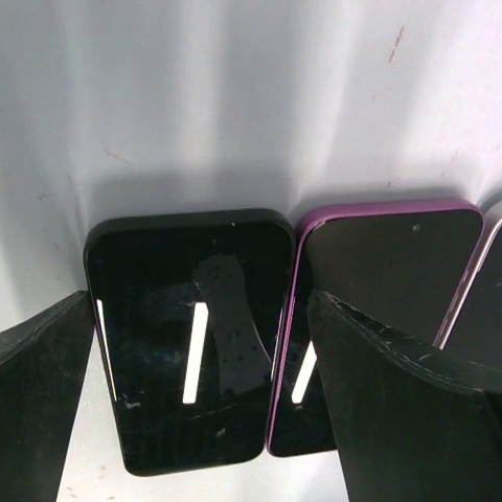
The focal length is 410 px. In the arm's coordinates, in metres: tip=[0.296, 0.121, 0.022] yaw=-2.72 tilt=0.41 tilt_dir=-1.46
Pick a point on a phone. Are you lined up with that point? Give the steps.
Phone: pixel (189, 288)
Spot straight below the gripper: (200, 296)
Error right in the picture ≈ -0.004 m
Error up in the picture ≈ 0.004 m
Picture right, in the arm's axes = (cos(yaw), sin(yaw)) = (cos(-2.72), sin(-2.72)) = (-0.912, -0.409)
Picture up, in the arm's axes = (-sin(yaw), cos(yaw)) = (0.409, -0.912)
Move = error right * picture right + error up * picture up = -0.004 * (-0.912, -0.409) + 0.004 * (0.409, -0.912) = (0.005, -0.002) m
Target = tip + move = (0.296, 0.121) + (0.005, -0.002) = (0.301, 0.119) m
Length of the move = sqrt(0.005^2 + (-0.002)^2) = 0.005 m
Lined up (within 0.02 m)? 0.005 < 0.02, so yes
